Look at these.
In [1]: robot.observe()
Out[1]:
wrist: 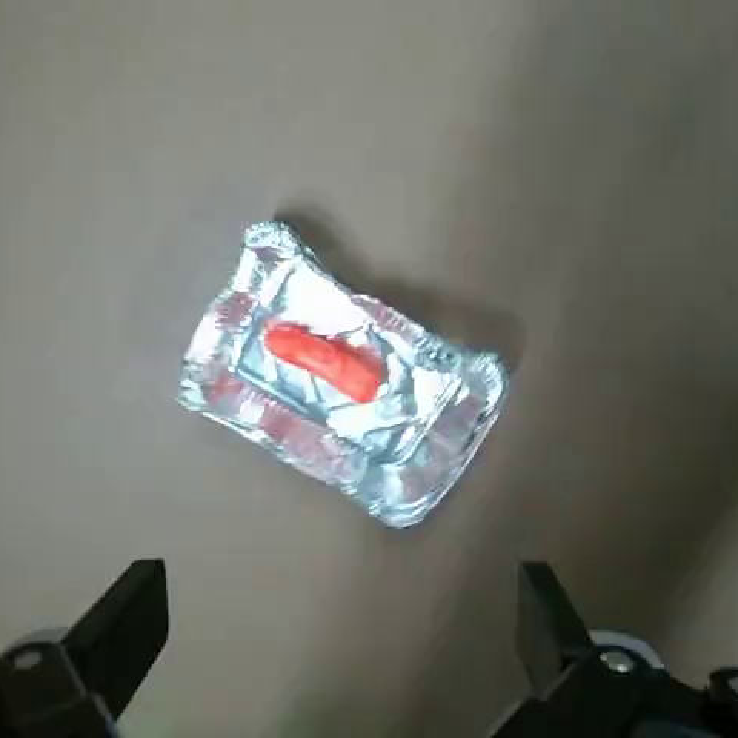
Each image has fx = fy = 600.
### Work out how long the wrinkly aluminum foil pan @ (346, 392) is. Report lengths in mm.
221

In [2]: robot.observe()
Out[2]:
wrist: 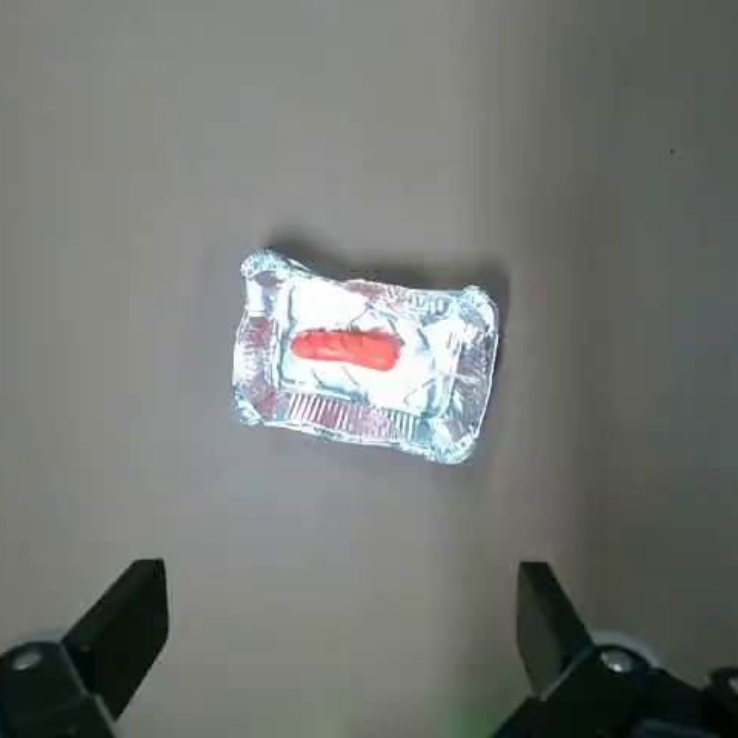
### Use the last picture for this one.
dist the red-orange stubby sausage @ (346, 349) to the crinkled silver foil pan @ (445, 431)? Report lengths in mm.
113

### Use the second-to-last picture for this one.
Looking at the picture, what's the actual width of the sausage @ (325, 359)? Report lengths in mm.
33

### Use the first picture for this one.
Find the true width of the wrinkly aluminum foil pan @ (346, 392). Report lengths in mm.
141

